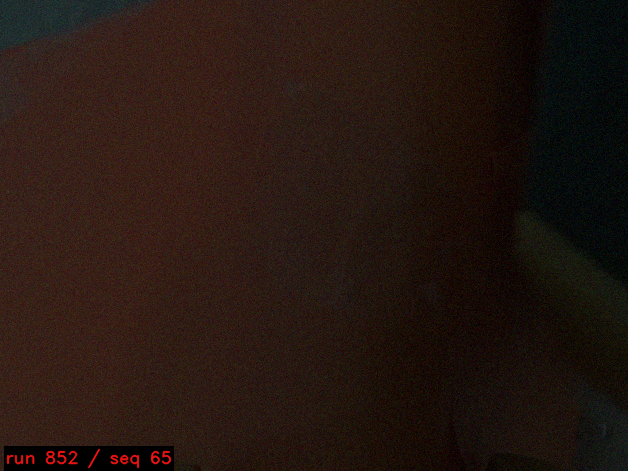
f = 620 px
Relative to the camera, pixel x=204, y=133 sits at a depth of 114 millimeters.
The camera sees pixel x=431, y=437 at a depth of 74 millimeters.
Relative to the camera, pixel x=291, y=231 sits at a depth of 84 millimeters.
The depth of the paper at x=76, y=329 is 122 millimeters.
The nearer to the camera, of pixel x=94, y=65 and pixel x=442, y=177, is pixel x=442, y=177.
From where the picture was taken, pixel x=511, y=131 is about 82 millimeters away.
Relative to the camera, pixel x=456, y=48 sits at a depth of 79 millimeters.
